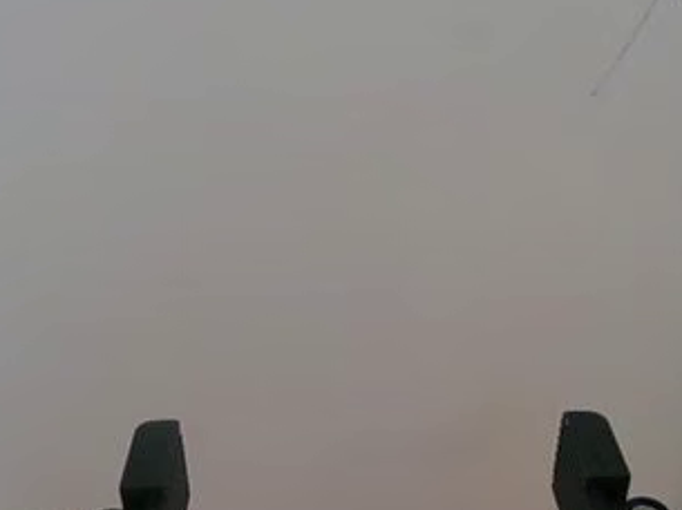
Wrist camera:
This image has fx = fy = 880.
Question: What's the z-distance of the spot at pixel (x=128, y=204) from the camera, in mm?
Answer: 376

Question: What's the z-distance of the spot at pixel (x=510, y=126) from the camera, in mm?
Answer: 454

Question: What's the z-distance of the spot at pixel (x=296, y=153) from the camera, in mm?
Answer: 406

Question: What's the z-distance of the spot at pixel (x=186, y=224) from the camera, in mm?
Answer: 389

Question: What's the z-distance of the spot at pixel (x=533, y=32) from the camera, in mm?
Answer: 452

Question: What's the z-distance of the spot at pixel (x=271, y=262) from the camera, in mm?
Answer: 409

